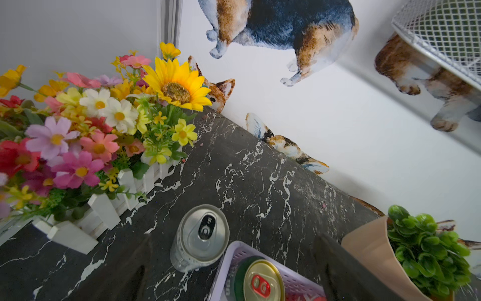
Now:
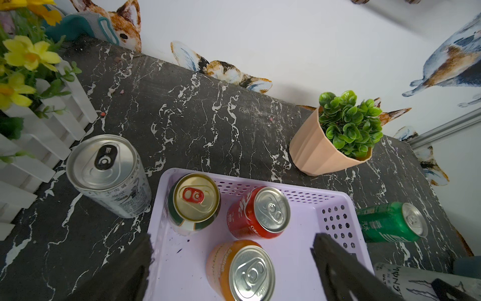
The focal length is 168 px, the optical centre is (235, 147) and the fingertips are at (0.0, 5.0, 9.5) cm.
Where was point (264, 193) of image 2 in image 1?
out of view
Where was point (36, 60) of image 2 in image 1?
[186, 137]
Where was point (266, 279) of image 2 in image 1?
out of view
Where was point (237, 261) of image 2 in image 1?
out of view
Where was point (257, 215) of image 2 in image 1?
out of view
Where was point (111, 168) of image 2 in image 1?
[208, 239]
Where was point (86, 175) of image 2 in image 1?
[190, 240]
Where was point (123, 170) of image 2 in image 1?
[216, 244]
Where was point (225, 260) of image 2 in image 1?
out of view
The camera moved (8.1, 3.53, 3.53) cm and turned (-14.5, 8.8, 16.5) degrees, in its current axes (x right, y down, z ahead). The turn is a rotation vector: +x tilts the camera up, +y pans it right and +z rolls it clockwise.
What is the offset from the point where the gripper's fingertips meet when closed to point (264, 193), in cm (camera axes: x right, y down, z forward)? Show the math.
Match in image 1: out of view, so can't triangulate
Depth by eye: about 23.2 cm
Right of the camera: about 4.0 cm
Down from the camera: about 6.0 cm
Offset = (right, down, depth) - fingertips = (4.0, 6.0, 23.2) - (0.0, 5.0, 9.5) = (4.0, 1.0, 13.7) cm
Between the fingers? no
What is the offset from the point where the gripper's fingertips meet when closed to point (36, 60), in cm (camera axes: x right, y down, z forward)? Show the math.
Match in image 1: (186, 137)
Lens distortion: small
Corrected for the turn = (186, 137) rotated by (14.5, -8.8, -16.5) degrees = (147, 111)
Disparity in x = 147 - 36 = 111 px
Pixels from centre = 147 - 235 = -88 px
Depth = (focal length * move right - pixels from centre * move ahead) / disparity = (168 * 8.1 - (-88) * 3.53) / 111 = (1360.8 - (-310.64)) / 111 = 1671.44 / 111 = 15.1 cm
Right of the camera: about -17.9 cm
Down from the camera: about -7.3 cm
Offset = (right, down, depth) - fingertips = (-17.9, -7.3, 15.1) - (0.0, 5.0, 9.5) = (-17.9, -12.3, 5.6) cm
Between the fingers? no
